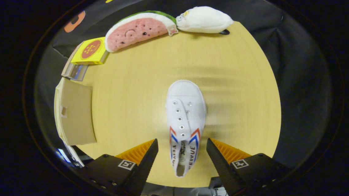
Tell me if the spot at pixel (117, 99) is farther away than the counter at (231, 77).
Yep.
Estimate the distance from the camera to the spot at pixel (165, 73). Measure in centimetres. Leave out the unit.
27.6
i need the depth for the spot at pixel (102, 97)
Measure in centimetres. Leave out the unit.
29.9
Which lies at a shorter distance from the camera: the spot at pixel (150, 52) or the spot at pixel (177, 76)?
spot at pixel (177, 76)
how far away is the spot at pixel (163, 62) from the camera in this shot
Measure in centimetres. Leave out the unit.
28.7
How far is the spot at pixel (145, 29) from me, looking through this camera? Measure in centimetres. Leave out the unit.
24.3
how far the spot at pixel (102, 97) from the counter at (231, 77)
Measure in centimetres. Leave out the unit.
43.8
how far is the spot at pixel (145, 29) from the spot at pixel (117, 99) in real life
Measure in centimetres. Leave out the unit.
28.6
